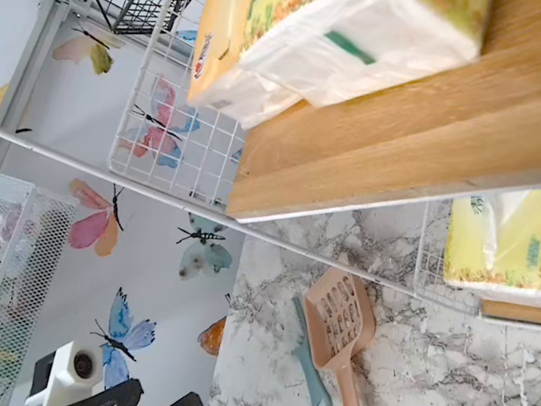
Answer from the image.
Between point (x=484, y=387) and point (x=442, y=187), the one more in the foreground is point (x=442, y=187).
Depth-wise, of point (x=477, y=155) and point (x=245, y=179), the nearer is point (x=477, y=155).
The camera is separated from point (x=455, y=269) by 369 millimeters.
